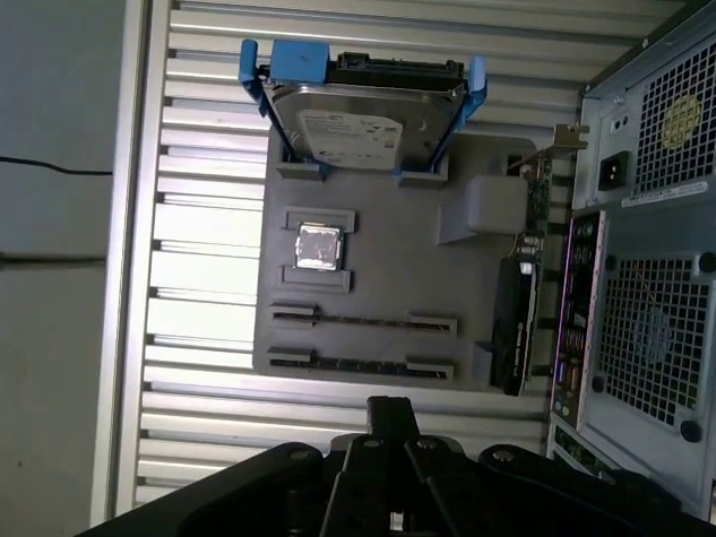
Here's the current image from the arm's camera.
When pixel column 526, row 233 and the grey holder near column 381, row 279 are compared by distance to the camera, the closer is pixel column 526, row 233.
When pixel column 87, row 106 and pixel column 225, row 36 are compared by distance to the camera, the closer is pixel column 225, row 36.
When pixel column 67, row 344 and pixel column 693, row 147 are compared by distance to the camera, the closer is pixel column 693, row 147.
The estimated depth of pixel column 320, row 387 from the camera is 0.37 metres.
In camera coordinates, pixel column 386, row 205 has a depth of 0.36 metres.
The estimated distance from pixel column 526, row 233 to the grey holder near column 381, row 279 is 0.12 metres.
